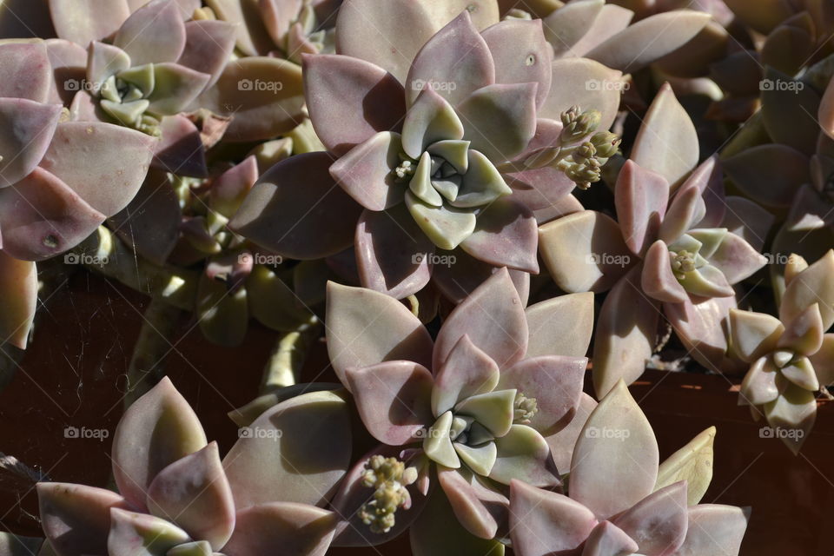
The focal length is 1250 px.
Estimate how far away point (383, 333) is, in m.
0.363
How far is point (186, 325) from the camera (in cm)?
44.5
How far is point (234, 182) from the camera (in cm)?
42.4
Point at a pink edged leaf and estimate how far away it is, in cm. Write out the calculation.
Location: (614, 456)
Opposite edges: (604, 517), (625, 383)
Span in pixels = sqrt((625 - 604)^2 + (517 - 383)^2) = 136 px
Physical span ≈ 3.9 cm
Distance = focal length * physical span / span in pixels = 1250 * 3.9 / 136 = 35.8 cm
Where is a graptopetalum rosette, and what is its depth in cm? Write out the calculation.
Location: (659, 249)
Opposite edges: (633, 380), (667, 85)
Span in pixels = sqrt((667 - 633)^2 + (380 - 85)^2) = 297 px
Physical span ≈ 9.8 cm
Distance = focal length * physical span / span in pixels = 1250 * 9.8 / 297 = 41.2 cm
